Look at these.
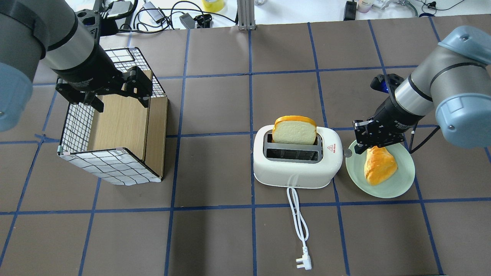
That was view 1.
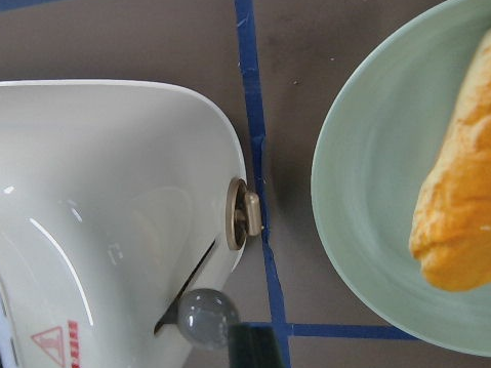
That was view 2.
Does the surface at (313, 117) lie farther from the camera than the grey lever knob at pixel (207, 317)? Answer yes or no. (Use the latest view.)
yes
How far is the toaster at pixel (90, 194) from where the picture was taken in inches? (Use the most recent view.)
6.1
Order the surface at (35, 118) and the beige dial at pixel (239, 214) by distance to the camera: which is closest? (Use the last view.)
surface at (35, 118)
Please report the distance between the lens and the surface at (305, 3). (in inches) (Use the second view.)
10.1
